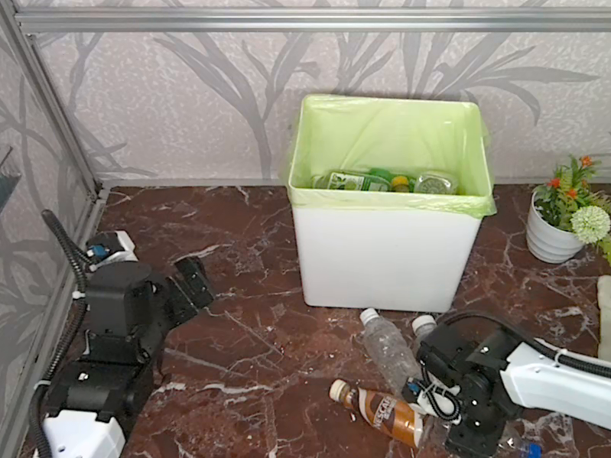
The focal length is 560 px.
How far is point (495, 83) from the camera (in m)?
1.10
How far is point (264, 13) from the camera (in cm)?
98.0
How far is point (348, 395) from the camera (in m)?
0.89
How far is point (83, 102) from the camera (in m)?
1.12
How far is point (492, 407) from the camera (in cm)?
69.4
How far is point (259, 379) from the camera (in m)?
0.95
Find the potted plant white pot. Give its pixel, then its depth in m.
(568, 214), 1.004 m
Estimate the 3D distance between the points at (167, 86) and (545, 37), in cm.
72.0
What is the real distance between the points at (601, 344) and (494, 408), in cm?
39.1
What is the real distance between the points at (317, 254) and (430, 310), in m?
0.26
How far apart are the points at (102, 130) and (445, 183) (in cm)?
72.9
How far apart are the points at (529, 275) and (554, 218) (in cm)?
12.2
